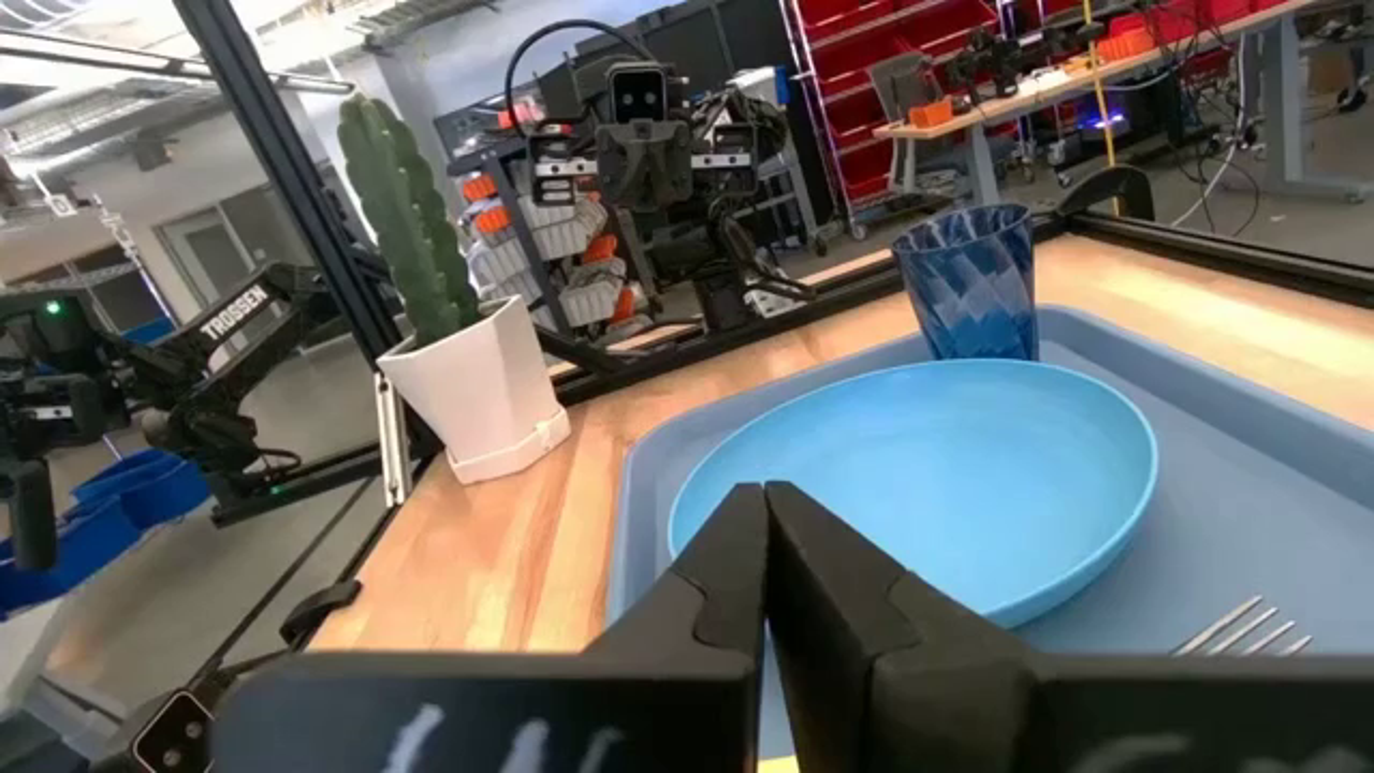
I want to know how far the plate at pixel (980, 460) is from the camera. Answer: 39.3 centimeters
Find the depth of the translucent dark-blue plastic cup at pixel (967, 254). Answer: 42.1 centimeters
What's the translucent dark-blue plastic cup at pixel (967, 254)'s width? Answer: 7.5 centimeters
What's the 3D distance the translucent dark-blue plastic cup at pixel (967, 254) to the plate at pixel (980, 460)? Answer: 12.6 centimeters
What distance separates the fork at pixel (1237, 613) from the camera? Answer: 25.9 centimeters
